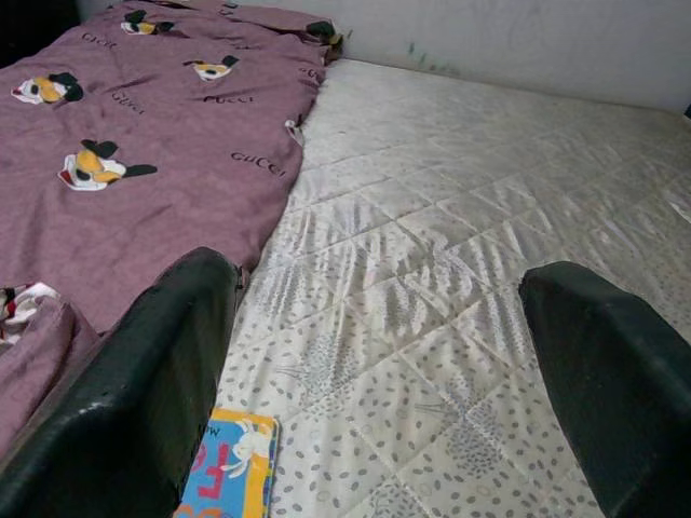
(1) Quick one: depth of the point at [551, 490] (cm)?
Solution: 40.3 cm from the camera.
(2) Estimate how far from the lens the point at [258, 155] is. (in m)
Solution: Around 0.739 m.
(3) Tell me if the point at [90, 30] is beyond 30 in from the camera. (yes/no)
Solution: Yes.
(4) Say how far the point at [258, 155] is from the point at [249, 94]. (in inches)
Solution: It's about 9.8 in.
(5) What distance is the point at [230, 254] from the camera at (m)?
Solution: Close to 0.539 m.
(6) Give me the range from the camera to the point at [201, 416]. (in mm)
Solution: 81 mm from the camera.
